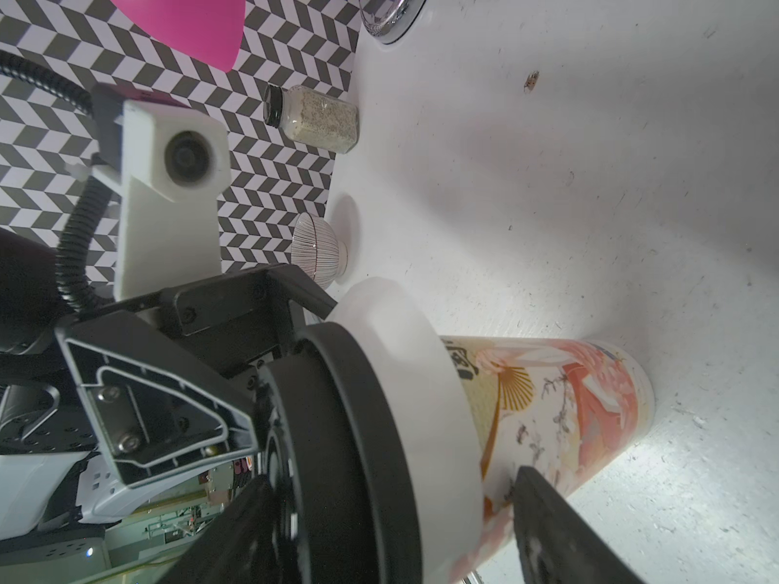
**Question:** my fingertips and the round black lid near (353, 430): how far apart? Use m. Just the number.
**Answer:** 0.035

